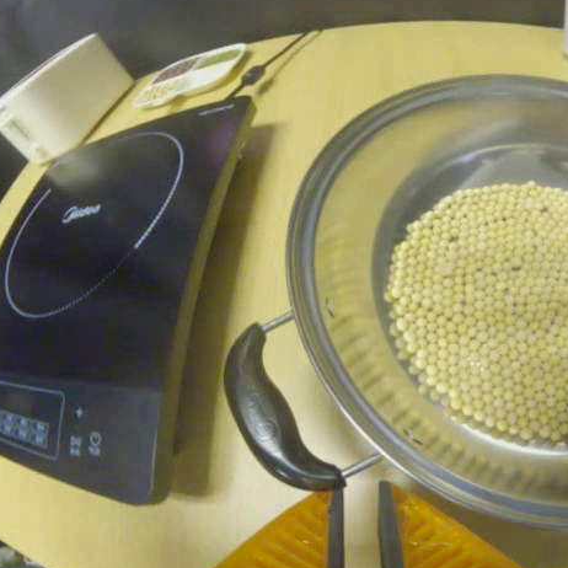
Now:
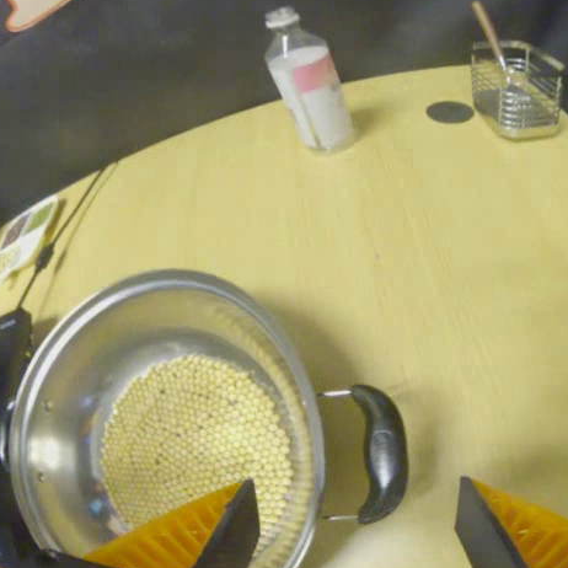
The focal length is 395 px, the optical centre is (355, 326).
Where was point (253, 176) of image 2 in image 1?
[525, 66]
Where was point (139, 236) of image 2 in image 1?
[402, 80]
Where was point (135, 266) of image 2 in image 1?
hidden
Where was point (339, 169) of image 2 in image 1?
out of view
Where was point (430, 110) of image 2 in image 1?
out of view
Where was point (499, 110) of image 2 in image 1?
out of view
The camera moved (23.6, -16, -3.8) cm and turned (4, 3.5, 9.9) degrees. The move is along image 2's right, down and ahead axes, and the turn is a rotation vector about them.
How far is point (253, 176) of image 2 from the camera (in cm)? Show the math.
In image 1: (525, 66)
Lens distortion: too large to triangulate
Depth by eye ≈ 41.2 cm
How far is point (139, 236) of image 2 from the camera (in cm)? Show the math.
In image 1: (402, 80)
Lens distortion: too large to triangulate
Depth by eye ≈ 41.1 cm
